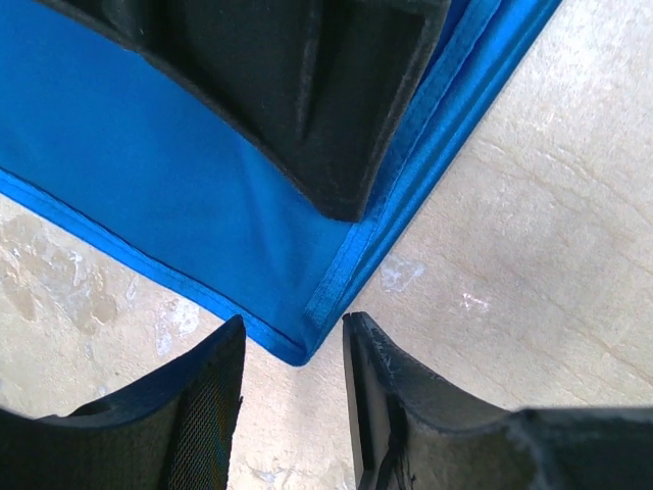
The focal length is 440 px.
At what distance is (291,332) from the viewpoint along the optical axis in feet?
0.589

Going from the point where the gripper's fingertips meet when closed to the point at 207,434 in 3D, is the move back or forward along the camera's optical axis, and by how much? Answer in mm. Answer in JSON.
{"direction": "back", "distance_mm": 56}

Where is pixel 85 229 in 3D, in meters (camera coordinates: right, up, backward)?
(-0.095, 0.006, -0.171)

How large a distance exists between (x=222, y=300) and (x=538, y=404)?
5.55 inches

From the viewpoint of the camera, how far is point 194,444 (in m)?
0.082

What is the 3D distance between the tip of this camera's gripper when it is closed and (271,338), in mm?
35

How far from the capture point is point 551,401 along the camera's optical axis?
0.610 feet

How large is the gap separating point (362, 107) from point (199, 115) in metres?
0.072

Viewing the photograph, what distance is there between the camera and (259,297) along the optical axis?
176 millimetres

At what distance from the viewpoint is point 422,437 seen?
0.178 ft

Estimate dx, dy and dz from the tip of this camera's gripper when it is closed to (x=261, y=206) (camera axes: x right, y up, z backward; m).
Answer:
(-0.016, 0.041, -0.016)

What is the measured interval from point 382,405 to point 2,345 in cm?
19.5

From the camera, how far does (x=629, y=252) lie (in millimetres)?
163

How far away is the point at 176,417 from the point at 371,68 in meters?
0.082

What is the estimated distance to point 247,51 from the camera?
98 millimetres

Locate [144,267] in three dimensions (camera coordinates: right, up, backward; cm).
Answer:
(-7.3, -0.9, -17.4)

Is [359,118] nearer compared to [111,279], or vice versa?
[359,118]

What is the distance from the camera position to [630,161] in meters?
0.153

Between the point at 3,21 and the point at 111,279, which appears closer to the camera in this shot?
the point at 3,21

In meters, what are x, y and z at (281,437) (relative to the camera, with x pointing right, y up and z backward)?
(-0.021, -0.090, -0.203)

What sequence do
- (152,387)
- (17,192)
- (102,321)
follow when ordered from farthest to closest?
(102,321), (17,192), (152,387)

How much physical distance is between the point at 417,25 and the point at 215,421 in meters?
0.094

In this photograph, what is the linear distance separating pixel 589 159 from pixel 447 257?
0.195ft

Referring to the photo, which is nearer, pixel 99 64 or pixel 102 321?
pixel 99 64

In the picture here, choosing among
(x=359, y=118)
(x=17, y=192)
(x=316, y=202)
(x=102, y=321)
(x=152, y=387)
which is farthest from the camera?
(x=102, y=321)

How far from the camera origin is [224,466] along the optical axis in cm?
11.1

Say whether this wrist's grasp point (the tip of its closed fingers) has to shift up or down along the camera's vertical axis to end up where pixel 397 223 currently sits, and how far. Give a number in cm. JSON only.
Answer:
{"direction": "up", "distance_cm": 3.5}
